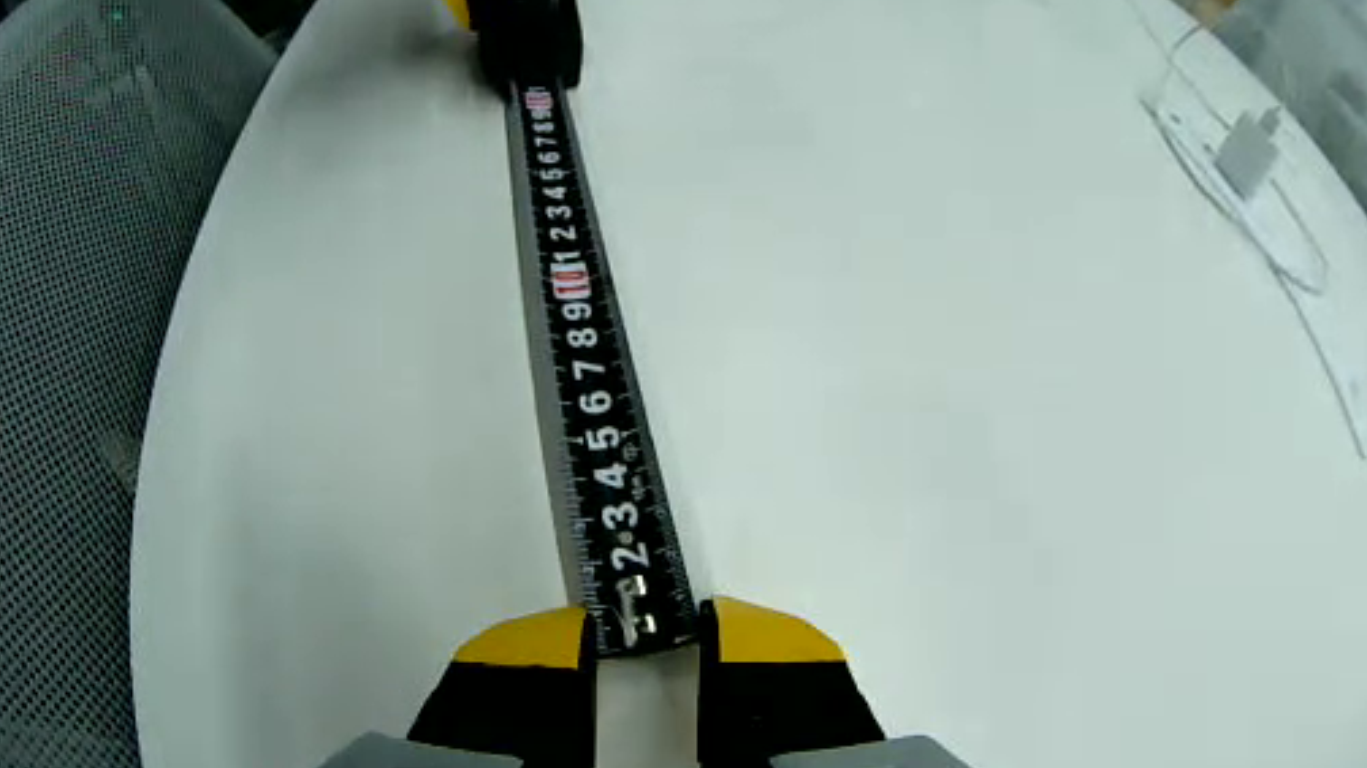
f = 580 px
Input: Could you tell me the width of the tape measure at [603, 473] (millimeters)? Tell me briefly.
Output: The tape measure at [603, 473] is roughly 26 mm across.
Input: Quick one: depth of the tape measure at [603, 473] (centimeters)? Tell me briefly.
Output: From where the picture was taken, the tape measure at [603, 473] is about 13.7 cm away.
